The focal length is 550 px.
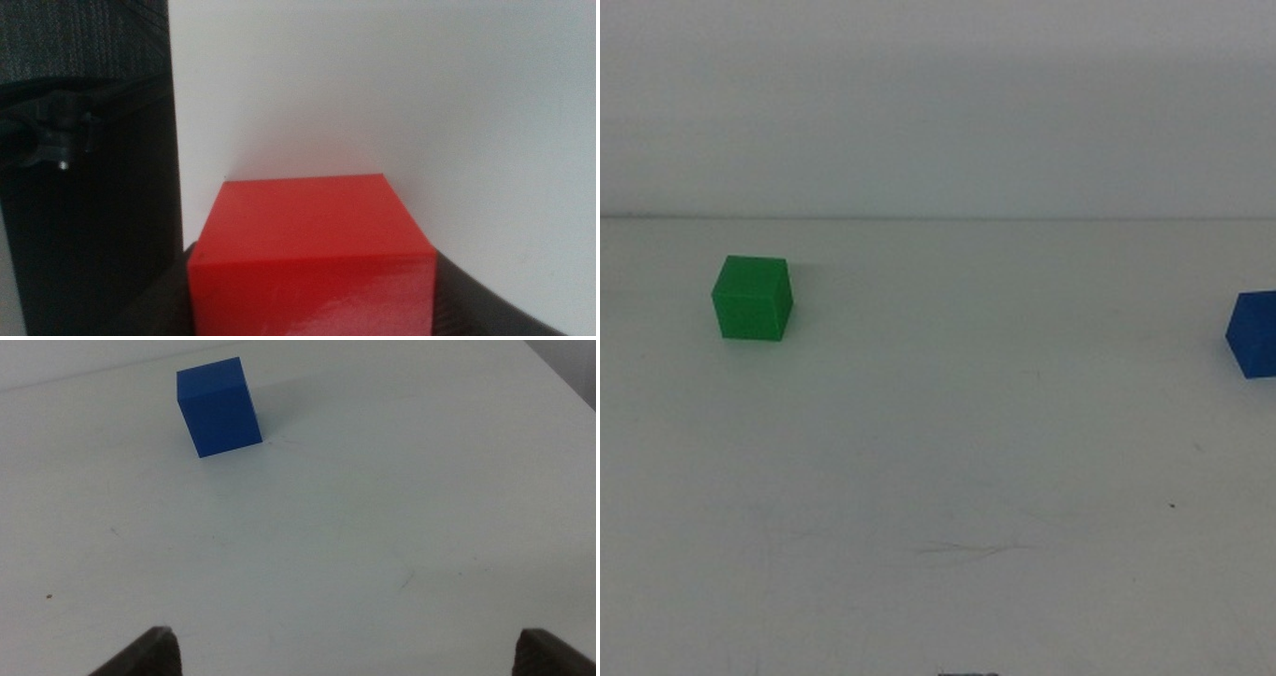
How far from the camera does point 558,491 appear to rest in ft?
1.070

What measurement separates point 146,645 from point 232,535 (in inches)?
9.80

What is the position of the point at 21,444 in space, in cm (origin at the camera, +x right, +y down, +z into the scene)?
(-25.4, -5.9, 51.6)

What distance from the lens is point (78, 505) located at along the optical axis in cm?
41.4

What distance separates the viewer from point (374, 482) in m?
0.368

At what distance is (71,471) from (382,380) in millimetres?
273

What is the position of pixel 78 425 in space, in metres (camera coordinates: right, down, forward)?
(-0.206, -0.077, 0.524)

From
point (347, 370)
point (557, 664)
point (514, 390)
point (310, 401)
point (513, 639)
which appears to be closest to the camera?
point (557, 664)

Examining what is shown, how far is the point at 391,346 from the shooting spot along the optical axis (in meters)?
0.535

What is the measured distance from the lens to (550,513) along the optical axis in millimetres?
312

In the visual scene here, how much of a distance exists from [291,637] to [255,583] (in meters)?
0.047

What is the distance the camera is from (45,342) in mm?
595

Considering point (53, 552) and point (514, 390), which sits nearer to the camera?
point (53, 552)

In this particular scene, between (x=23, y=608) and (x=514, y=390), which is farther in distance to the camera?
(x=514, y=390)

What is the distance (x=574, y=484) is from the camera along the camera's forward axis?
1.077 ft

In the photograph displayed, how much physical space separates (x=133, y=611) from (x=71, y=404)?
332 millimetres

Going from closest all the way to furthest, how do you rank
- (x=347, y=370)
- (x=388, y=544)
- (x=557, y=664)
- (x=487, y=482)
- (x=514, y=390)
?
(x=557, y=664) → (x=388, y=544) → (x=487, y=482) → (x=514, y=390) → (x=347, y=370)

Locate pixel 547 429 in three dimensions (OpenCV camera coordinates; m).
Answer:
(0.172, -0.054, 0.379)

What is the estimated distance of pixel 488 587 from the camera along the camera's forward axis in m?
0.279

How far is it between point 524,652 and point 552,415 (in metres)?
0.325

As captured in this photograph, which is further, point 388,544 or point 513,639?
point 388,544

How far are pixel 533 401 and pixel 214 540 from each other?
0.840 ft

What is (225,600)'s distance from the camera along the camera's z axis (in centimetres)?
30.8
